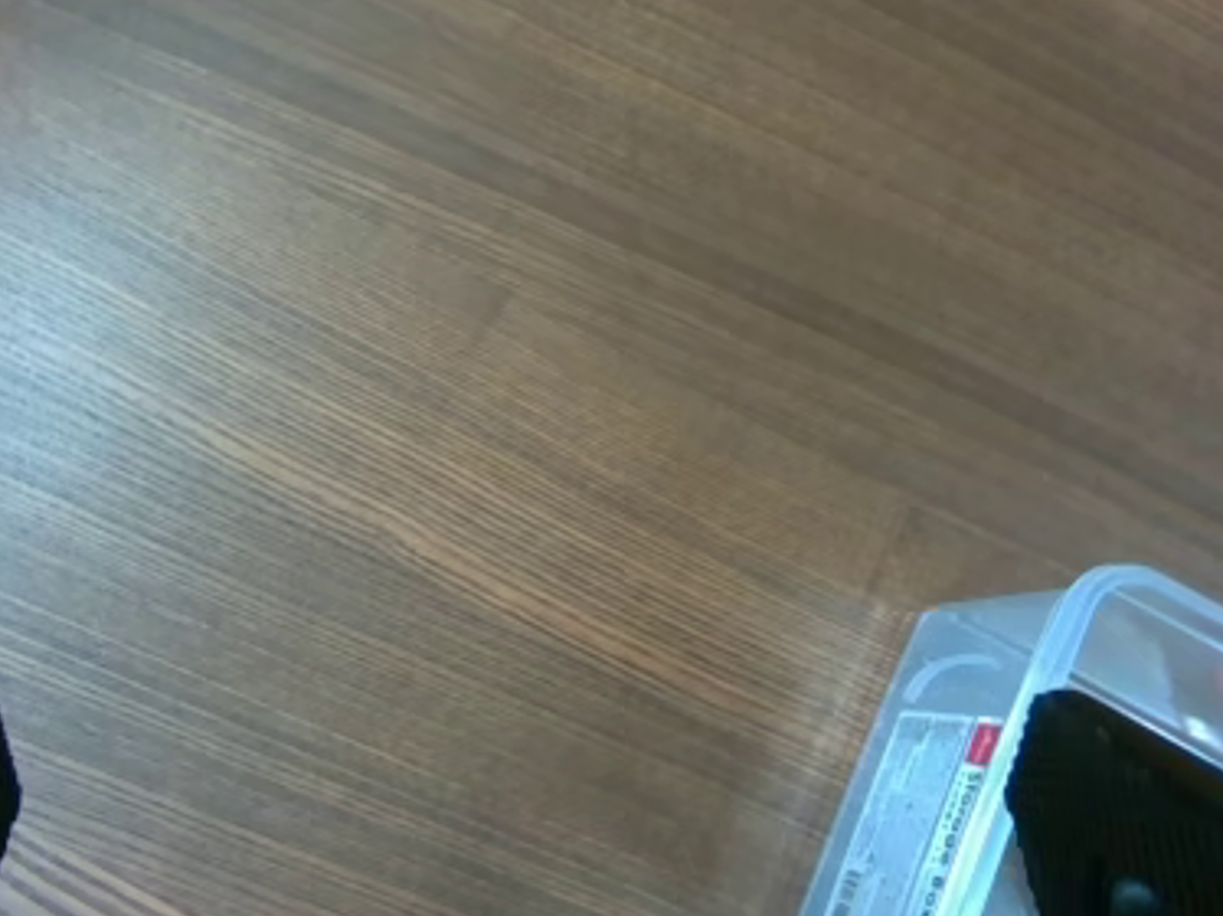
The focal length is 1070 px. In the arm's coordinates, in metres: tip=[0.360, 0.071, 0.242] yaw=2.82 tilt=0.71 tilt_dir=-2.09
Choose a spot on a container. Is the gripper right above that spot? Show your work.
Container: at (930, 848)
Going straight down, the gripper lands at: (384, 659)
Gap right in the image: about 0.145 m
Gap up in the image: about -0.047 m
Image right, in the arm's axes = (cos(yaw), sin(yaw)) = (cos(2.82), sin(2.82)) = (-0.949, 0.316)
Image up, in the arm's axes = (-sin(yaw), cos(yaw)) = (-0.316, -0.949)
Move = gap right * image right + gap up * image up = 0.145 * (-0.949, 0.316) + (-0.047) * (-0.316, -0.949) = (-0.123, 0.090) m
Target = tip + move = (0.360, 0.071) + (-0.123, 0.090) = (0.237, 0.161) m
Length of the move = sqrt((-0.123)^2 + 0.090^2) = 0.152 m
Lined up (within 0.02 m)? 0.152 >= 0.02, so no
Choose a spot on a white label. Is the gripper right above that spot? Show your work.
White label: at (930, 773)
Going straight down, the gripper lands at: (384, 659)
Gap right in the image: about 0.156 m
Gap up in the image: about -0.030 m
Image right, in the arm's axes = (cos(yaw), sin(yaw)) = (cos(2.82), sin(2.82)) = (-0.949, 0.316)
Image up, in the arm's axes = (-sin(yaw), cos(yaw)) = (-0.316, -0.949)
Move = gap right * image right + gap up * image up = 0.156 * (-0.949, 0.316) + (-0.030) * (-0.316, -0.949) = (-0.139, 0.078) m
Target = tip + move = (0.360, 0.071) + (-0.139, 0.078) = (0.221, 0.149) m
Length of the move = sqrt((-0.139)^2 + 0.078^2) = 0.159 m
Lined up (within 0.02 m)? 0.159 >= 0.02, so no
